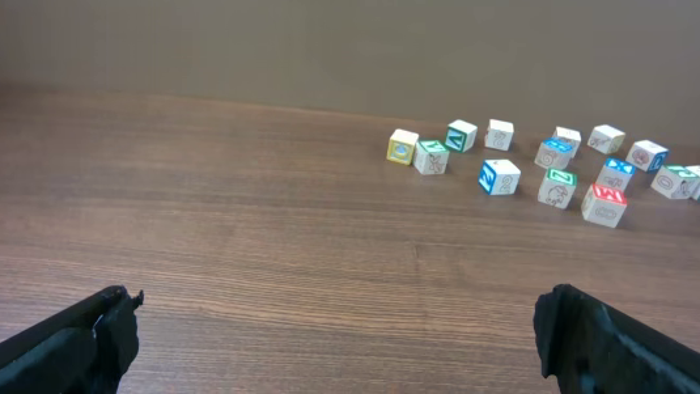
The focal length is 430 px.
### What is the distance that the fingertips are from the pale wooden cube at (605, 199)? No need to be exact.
17 inches

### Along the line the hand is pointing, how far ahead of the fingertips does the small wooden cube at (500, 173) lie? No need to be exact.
13 inches

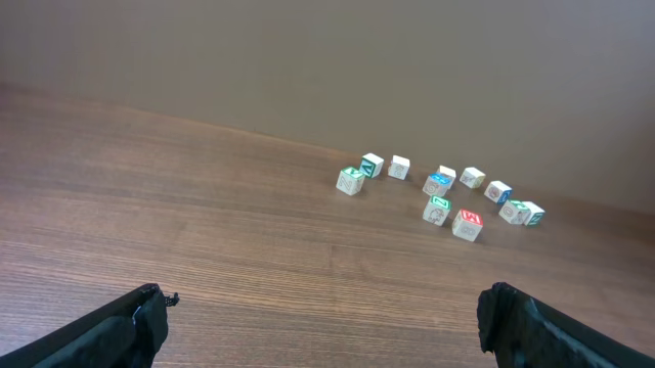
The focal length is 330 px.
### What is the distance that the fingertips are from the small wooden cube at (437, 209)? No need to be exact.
17 inches

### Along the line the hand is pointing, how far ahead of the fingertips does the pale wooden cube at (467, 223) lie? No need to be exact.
13 inches

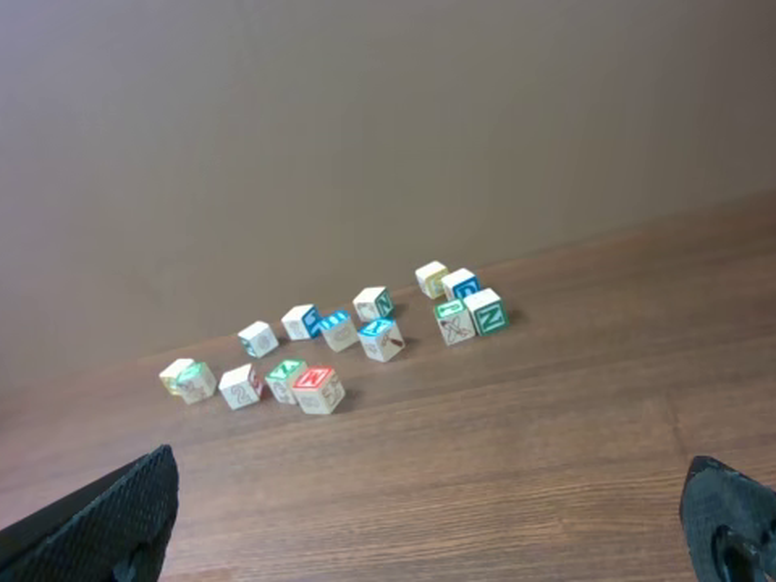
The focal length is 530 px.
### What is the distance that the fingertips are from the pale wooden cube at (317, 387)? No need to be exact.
15 inches

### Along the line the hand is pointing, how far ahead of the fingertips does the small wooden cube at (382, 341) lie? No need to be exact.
14 inches

